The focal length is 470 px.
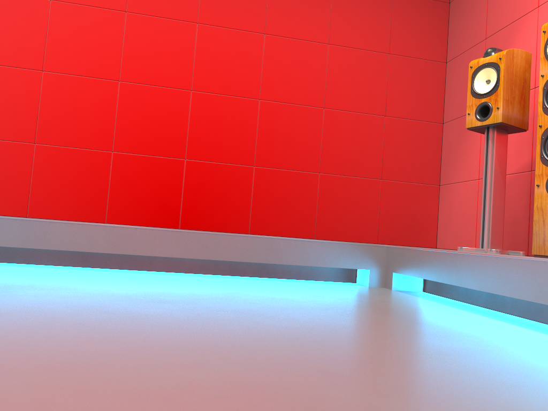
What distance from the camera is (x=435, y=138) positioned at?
12.4 ft

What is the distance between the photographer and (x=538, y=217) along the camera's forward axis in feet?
6.42

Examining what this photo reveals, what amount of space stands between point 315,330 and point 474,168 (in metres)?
2.46

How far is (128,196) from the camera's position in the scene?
330 centimetres

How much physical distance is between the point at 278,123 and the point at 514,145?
5.23 feet

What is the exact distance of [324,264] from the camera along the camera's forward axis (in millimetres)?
2728

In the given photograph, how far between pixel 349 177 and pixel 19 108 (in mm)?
2367

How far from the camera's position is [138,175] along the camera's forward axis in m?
3.32

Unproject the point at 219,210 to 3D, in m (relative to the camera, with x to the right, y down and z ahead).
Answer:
(-0.39, 0.03, 3.42)

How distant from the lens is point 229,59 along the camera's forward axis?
11.4 ft

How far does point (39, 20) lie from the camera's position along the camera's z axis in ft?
10.6

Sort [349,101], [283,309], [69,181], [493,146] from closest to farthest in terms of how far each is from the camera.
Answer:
[283,309] < [493,146] < [69,181] < [349,101]

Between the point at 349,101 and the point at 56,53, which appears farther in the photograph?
the point at 349,101

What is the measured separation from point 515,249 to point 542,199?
1.04 meters

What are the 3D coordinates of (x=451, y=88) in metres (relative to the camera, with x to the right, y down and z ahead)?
(1.40, -0.92, 3.74)

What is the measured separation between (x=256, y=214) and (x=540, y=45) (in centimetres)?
210

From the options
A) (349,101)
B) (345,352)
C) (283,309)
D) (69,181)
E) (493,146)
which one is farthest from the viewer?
(349,101)

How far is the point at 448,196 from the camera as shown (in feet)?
11.9

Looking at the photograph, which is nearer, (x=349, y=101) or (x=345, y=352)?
(x=345, y=352)

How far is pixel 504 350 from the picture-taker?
1.28 meters

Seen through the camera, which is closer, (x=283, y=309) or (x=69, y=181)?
(x=283, y=309)

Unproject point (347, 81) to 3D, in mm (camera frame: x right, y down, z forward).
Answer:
(564, -956, 3662)

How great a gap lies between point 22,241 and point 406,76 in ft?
9.68
